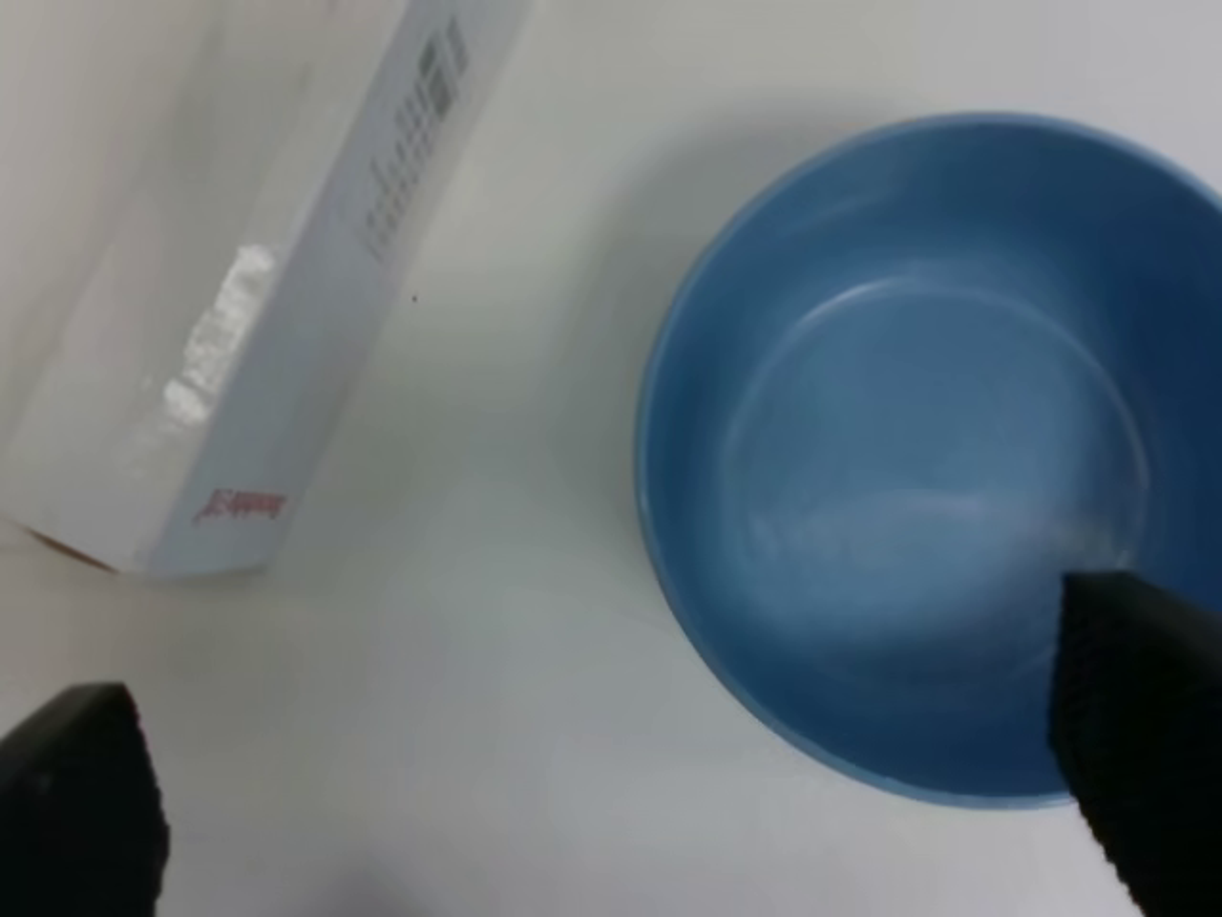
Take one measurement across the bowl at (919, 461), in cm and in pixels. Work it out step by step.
True size ≈ 12.1 cm
Opposite edges: (928, 119), (928, 801)
Size in the image = 801 − 119 = 682 px
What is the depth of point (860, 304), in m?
0.259
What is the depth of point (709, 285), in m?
0.221
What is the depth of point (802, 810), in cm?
24.3
